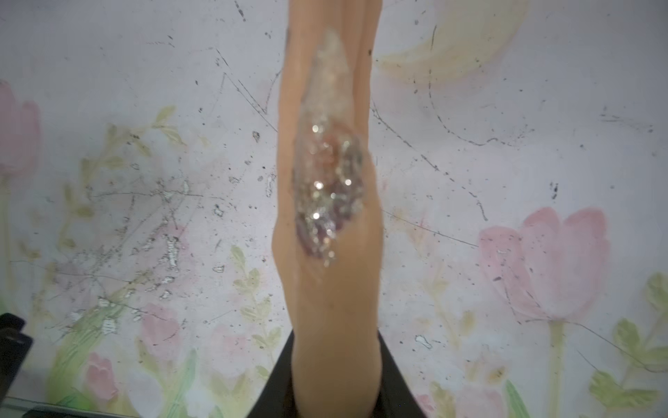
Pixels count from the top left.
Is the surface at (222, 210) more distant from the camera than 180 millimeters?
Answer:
Yep
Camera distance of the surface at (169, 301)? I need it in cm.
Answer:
Approx. 28.9 centimeters
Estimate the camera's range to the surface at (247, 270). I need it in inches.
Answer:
Approx. 10.4 inches
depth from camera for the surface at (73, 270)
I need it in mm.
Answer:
Approx. 308 millimeters
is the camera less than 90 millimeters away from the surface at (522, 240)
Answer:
Nope
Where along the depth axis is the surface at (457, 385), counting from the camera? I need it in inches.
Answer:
Approx. 9.5 inches
